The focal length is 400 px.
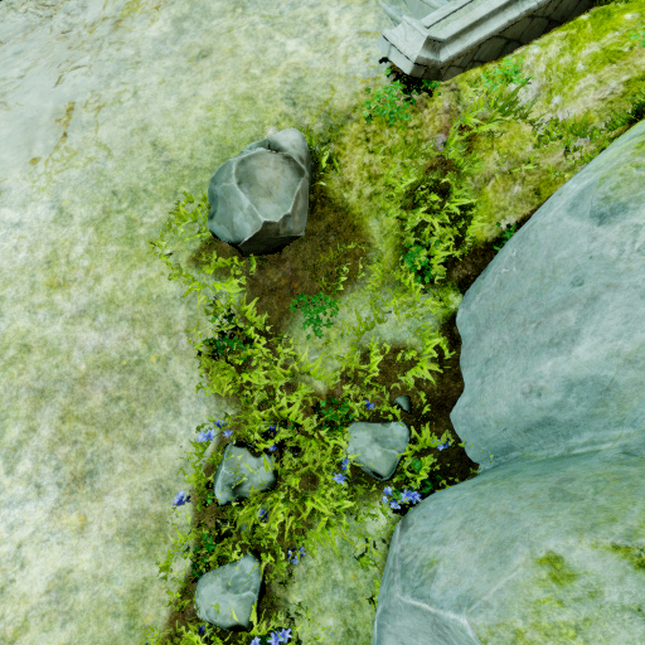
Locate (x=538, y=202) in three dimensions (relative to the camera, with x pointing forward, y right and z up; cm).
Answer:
(486, 252, 144)

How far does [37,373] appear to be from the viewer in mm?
4073

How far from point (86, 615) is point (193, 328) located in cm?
279

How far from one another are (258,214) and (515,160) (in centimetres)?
322

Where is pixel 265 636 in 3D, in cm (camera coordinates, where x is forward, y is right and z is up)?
(383, -54, -283)

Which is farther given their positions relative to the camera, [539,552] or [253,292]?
[253,292]

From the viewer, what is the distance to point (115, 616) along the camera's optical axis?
12.3 ft

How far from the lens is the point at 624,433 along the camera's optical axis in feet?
10.5

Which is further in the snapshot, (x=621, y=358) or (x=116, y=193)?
(x=116, y=193)

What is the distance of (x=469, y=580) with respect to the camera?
8.48 ft

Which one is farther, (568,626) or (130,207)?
(130,207)

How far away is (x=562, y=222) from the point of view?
356 centimetres

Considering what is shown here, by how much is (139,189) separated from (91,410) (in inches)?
100

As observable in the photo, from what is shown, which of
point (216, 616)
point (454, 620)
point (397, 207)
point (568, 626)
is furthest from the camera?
point (397, 207)

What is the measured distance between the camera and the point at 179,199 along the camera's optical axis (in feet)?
14.9

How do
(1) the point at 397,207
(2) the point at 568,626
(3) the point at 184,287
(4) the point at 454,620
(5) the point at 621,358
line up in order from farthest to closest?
(1) the point at 397,207 → (3) the point at 184,287 → (5) the point at 621,358 → (4) the point at 454,620 → (2) the point at 568,626

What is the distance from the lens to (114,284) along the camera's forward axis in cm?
432

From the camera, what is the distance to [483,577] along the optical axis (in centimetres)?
253

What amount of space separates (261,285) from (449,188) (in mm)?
2566

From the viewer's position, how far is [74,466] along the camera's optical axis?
13.3 feet

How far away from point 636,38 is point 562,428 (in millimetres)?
4508

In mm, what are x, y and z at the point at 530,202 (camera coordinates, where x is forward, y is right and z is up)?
(4884, 2443, 1445)

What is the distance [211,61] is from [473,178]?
3645 mm
